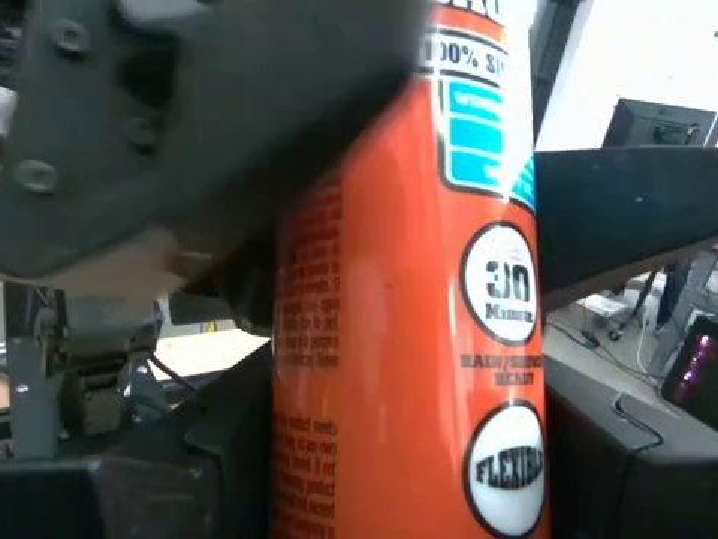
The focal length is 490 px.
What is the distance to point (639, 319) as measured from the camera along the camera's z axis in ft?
9.145

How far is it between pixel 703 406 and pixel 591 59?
11.273ft

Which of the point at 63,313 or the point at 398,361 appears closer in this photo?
the point at 398,361

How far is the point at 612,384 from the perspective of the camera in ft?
7.564

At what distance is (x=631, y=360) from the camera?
103.41 inches

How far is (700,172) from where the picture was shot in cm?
6.7

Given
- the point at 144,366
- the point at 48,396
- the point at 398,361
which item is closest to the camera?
the point at 398,361

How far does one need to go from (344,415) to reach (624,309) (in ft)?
10.590

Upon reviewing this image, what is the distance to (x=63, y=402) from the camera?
1.254 ft

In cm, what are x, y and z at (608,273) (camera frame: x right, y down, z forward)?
(4.0, 0.1, 7.9)

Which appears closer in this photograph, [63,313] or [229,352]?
[63,313]

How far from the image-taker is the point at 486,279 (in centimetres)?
6.6

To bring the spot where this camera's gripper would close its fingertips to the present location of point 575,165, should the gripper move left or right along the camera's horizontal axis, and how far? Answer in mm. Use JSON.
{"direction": "right", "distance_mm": 29}

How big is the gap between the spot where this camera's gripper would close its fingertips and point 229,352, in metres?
0.489

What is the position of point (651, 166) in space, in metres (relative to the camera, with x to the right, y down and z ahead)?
(0.044, -0.016, 0.074)

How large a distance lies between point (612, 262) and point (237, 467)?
6.4 centimetres

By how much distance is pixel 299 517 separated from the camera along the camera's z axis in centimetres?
6.7

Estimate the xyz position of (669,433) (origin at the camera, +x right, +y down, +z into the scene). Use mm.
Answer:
(40, 21, 62)

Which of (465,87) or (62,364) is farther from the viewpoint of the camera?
(62,364)

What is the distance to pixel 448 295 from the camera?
6.4 centimetres

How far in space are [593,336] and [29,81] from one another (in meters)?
3.051

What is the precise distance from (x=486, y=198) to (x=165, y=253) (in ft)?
0.147

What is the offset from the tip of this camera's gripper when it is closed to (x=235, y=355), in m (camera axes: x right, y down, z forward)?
(-0.153, 0.081, 0.451)

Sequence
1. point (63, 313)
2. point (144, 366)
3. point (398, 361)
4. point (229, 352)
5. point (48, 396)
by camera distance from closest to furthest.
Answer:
point (398, 361) → point (63, 313) → point (48, 396) → point (144, 366) → point (229, 352)

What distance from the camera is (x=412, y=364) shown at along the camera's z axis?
2.47 inches

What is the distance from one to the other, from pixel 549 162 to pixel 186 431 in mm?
74

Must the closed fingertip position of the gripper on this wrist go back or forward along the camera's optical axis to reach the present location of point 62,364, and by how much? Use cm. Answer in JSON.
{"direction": "forward", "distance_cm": 25.4}
